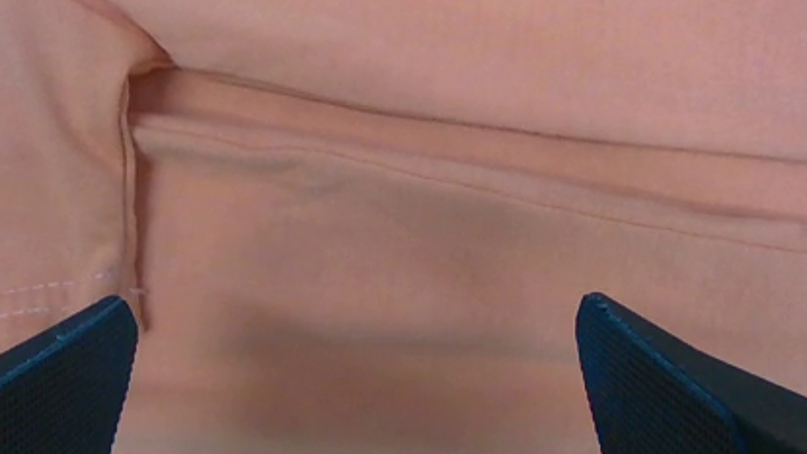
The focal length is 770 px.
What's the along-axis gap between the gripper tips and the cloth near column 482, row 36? It's 66 millimeters.
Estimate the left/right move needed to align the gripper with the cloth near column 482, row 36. My estimate is 30 millimeters right.
